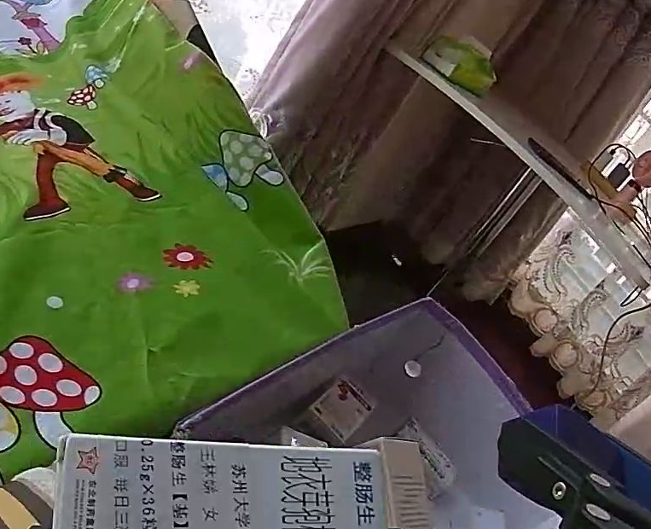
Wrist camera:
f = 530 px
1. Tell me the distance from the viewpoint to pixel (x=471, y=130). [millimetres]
about 1608 millimetres
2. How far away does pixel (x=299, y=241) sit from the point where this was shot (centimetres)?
about 44.9 centimetres
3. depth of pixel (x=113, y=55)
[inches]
about 20.1 inches
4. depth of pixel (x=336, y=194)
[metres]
about 1.461 metres
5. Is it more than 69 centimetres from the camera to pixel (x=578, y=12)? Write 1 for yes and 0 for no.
1
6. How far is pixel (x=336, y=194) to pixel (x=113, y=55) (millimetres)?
about 983 millimetres
